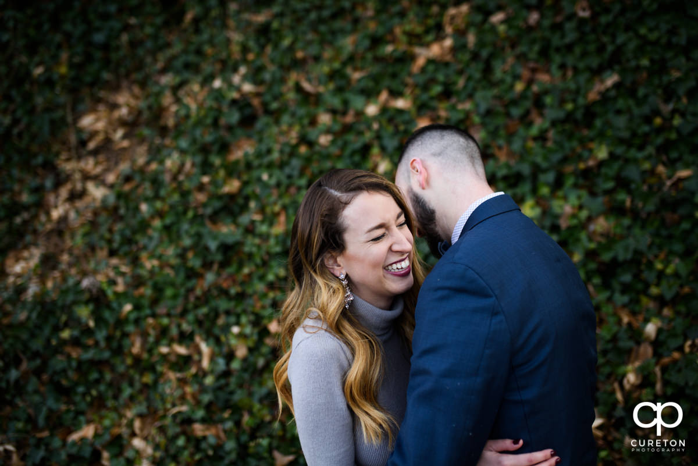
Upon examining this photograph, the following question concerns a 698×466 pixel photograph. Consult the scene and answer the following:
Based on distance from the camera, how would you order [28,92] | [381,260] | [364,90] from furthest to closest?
[28,92], [364,90], [381,260]

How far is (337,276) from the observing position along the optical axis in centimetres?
199

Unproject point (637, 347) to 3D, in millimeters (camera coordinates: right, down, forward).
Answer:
(1836, 726, 2824)

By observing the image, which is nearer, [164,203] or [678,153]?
[678,153]

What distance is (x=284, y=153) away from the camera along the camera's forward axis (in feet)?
13.3

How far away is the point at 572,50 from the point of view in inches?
146

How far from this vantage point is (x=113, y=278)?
3.99 m

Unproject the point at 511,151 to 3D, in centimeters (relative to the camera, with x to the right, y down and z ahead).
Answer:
(132, -66, 359)

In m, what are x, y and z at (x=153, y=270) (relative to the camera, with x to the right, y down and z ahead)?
(-1.74, 0.33, 3.96)

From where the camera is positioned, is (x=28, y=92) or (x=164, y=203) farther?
(x=28, y=92)

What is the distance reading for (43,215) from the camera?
183 inches

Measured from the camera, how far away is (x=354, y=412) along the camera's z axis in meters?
1.78

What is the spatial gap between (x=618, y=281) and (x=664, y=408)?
0.80 meters

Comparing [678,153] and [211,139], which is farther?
[211,139]

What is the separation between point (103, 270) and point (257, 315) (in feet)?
5.33

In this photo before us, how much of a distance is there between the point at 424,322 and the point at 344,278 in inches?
21.1

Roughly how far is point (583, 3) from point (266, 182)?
3118 mm

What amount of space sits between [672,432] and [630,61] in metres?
2.67

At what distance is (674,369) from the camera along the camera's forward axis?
2.64 metres

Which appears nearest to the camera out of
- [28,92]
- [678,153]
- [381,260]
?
[381,260]

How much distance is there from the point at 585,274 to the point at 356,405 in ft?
6.94

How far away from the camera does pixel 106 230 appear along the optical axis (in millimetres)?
4312

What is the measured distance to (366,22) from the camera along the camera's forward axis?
4.46 meters
